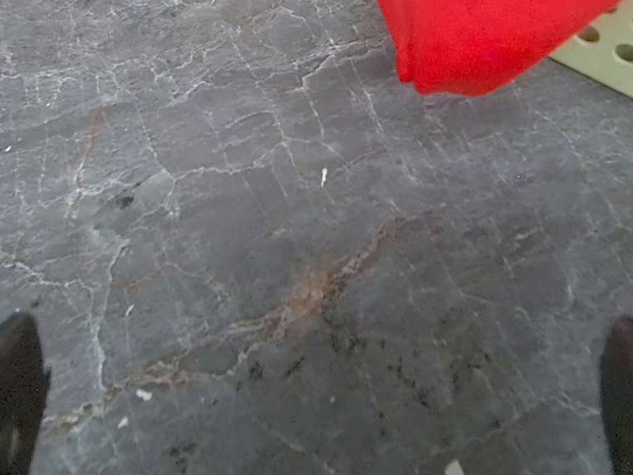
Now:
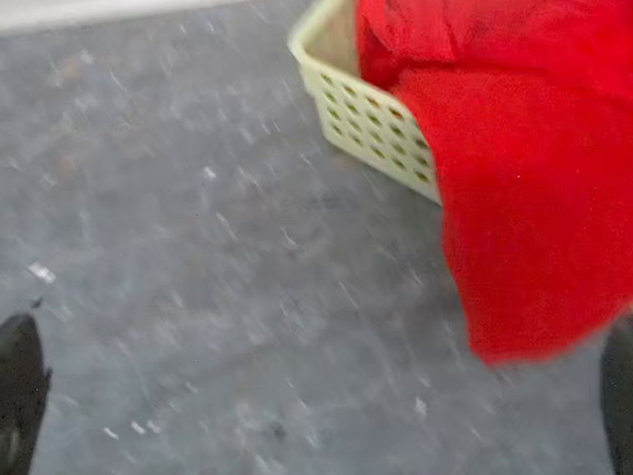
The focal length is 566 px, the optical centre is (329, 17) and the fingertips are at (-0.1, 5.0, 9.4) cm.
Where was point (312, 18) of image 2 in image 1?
out of view
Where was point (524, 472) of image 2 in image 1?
[453, 248]
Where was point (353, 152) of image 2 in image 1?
out of view
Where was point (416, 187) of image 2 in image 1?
out of view
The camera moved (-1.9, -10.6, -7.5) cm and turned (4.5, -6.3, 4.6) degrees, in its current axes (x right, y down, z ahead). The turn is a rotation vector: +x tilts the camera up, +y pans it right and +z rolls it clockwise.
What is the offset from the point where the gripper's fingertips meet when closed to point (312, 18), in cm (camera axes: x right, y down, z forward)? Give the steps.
Match in image 1: out of view, so can't triangulate
Depth ≈ 33.3 cm
Right of the camera = (x - centre x) × depth / focal length = (312 - 329) × 33.3 / 566 = -1.0 cm
Down from the camera = (y - centre y) × depth / focal length = (18 - 17) × 33.3 / 566 = 0.1 cm
Offset = (right, down, depth) - fingertips = (-1.0, 0.1, 33.3) - (-0.1, 5.0, 9.4) = (-0.9, -4.9, 23.9) cm
Would closing now pinch that exact spot? no
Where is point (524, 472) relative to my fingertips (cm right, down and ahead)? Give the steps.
Match in image 1: (453, 248)
Lens distortion: small, but non-square pixels can throw off triangulation
Depth ≈ 24.6 cm
Right of the camera ≈ 8.6 cm
Down from the camera ≈ 18.6 cm
Offset = (right, down, depth) - fingertips = (8.6, 18.6, 24.6) - (-0.1, 5.0, 9.4) = (8.7, 13.6, 15.2) cm
Would closing now pinch that exact spot? no
